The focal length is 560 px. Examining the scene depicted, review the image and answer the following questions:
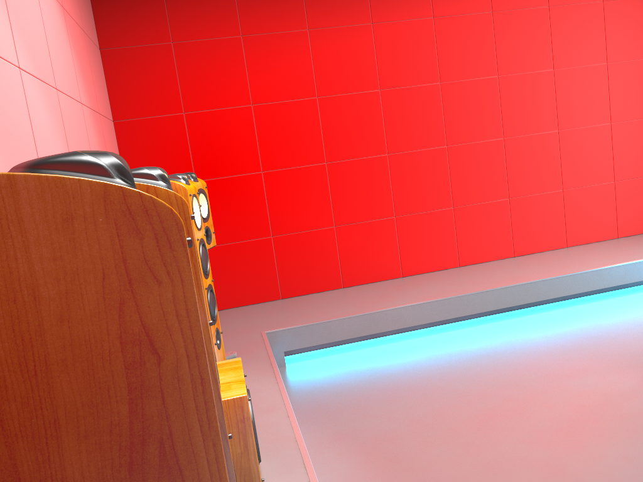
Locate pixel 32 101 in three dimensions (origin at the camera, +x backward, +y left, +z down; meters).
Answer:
(-2.11, 1.10, -0.53)

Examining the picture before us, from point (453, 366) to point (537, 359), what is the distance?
47cm

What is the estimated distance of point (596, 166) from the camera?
15.6ft

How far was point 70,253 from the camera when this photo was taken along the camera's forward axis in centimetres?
42

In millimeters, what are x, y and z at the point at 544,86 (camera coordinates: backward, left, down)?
(-4588, -1839, -1275)

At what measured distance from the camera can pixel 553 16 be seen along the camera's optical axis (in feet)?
14.9

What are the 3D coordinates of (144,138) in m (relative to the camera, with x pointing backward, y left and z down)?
(-4.03, 1.28, -0.74)

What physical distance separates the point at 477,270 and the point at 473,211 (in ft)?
1.69

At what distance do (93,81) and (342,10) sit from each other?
190 centimetres

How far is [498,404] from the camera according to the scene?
8.82 feet

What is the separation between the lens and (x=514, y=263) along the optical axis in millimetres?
4469

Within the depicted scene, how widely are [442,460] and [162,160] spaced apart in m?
2.85

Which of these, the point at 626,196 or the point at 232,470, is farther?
the point at 626,196

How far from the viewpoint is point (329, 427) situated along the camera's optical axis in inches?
106

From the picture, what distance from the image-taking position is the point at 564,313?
3871mm

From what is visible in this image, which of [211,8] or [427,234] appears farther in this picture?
[427,234]

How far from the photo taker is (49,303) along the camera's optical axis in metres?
0.41

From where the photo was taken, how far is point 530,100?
458 centimetres

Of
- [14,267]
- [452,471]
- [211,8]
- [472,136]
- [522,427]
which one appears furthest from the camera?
[472,136]

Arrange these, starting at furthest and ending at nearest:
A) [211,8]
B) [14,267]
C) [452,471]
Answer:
1. [211,8]
2. [452,471]
3. [14,267]

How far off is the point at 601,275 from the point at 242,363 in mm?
2636

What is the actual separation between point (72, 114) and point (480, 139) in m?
3.10
